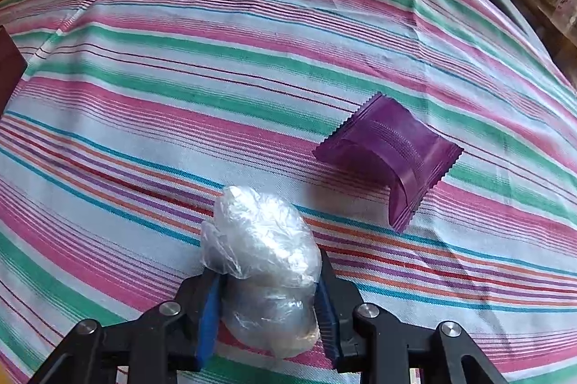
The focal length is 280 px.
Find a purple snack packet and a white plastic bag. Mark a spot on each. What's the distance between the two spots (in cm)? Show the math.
Purple snack packet: pixel (380, 142), depth ~ 12.4 cm
White plastic bag: pixel (258, 239), depth ~ 8.5 cm
Offset across the image ~ 6.6 cm
Depth offset = 12.4 - 8.5 = 3.9 cm
Distance = sqrt(offset across the image**2 + depth offset**2) = sqrt(6.6**2 + 3.9**2) = 7.7 cm
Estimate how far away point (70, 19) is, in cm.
21.4
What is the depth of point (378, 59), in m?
0.19
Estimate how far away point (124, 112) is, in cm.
15.6
